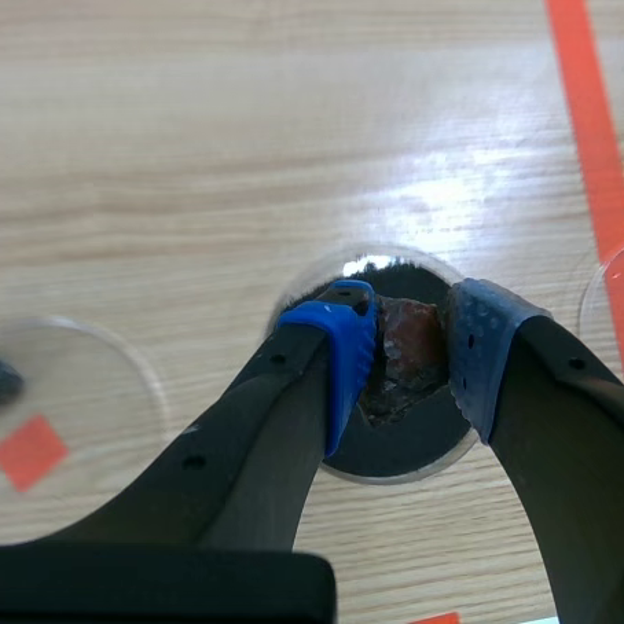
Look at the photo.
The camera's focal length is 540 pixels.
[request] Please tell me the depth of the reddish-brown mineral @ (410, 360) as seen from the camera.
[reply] 14.6 centimetres
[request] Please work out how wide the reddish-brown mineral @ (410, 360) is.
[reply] 2.0 centimetres
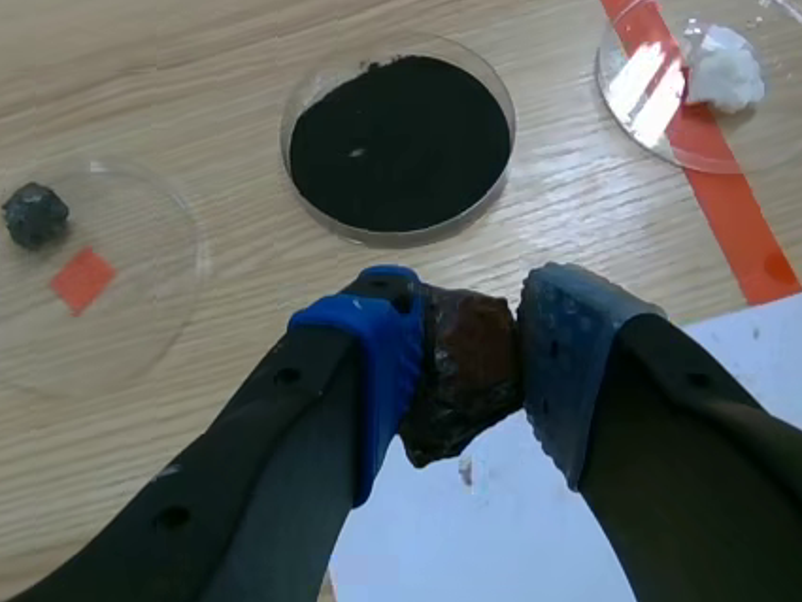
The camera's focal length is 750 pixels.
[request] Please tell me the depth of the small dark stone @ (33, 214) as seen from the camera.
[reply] 26.8 centimetres
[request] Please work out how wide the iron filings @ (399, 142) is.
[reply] 8.3 centimetres
